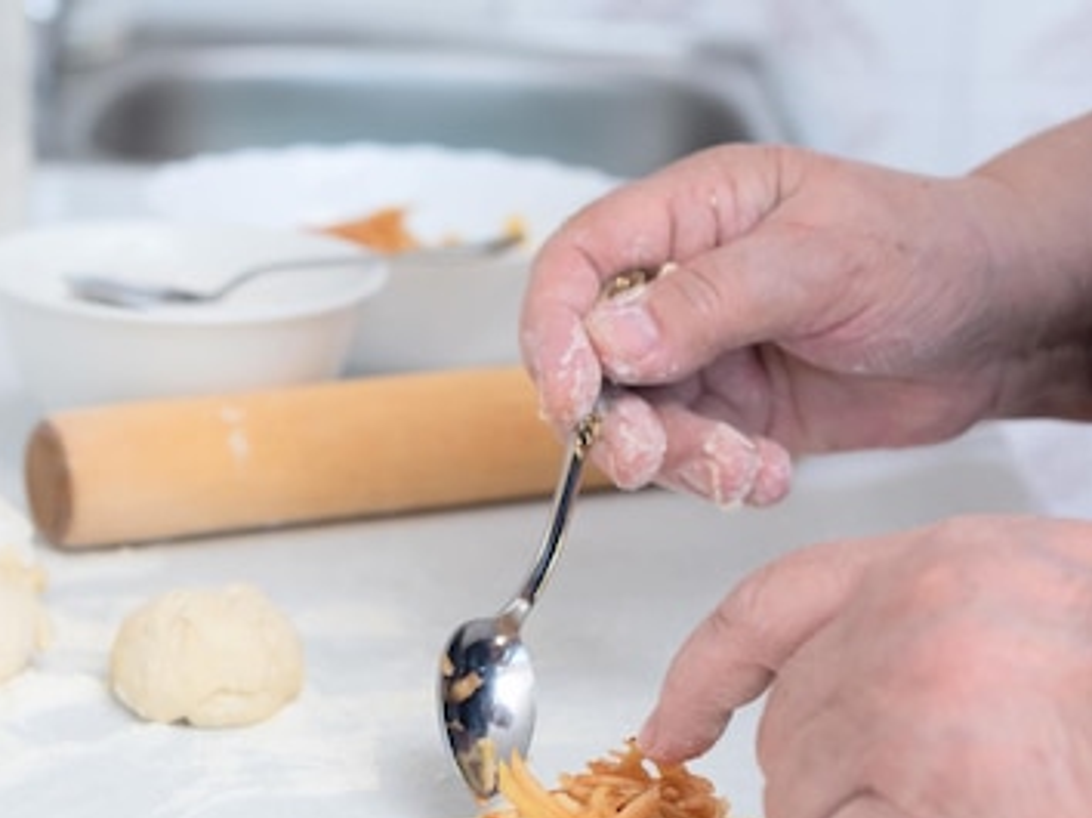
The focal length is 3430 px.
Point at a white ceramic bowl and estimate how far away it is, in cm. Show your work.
Pixel: (430, 208)
Edge pixels: (152, 177), (529, 263)
Size in the image = √((529 − 152)² + (263 − 177)²) = 387 px
Physical size ≈ 16.4 cm
Depth = focal length × physical size ÷ size in the image = 3430 × 16.4 ÷ 387 = 145.4 cm
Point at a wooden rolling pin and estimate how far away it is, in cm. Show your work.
Pixel: (291, 455)
Edge pixels: (26, 486), (550, 430)
Size in the image = √((550 − 26)² + (486 − 430)²) = 527 px
Physical size ≈ 18.4 cm
Depth = focal length × physical size ÷ size in the image = 3430 × 18.4 ÷ 527 = 119.8 cm
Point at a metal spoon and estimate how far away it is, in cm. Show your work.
Pixel: (211, 294)
Edge pixels: (69, 291), (519, 242)
Size in the image = √((519 − 69)² + (291 − 242)²) = 453 px
Physical size ≈ 16.8 cm
Depth = focal length × physical size ÷ size in the image = 3430 × 16.8 ÷ 453 = 127.2 cm
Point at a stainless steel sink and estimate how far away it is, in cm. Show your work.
Pixel: (405, 97)
Edge pixels: (53, 97), (781, 115)
Size in the image = √((781 − 53)² + (115 − 97)²) = 728 px
Physical size ≈ 39.7 cm
Depth = focal length × physical size ÷ size in the image = 3430 × 39.7 ÷ 728 = 187.0 cm
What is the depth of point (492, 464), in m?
1.219
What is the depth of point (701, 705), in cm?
94.7
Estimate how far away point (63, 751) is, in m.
1.044
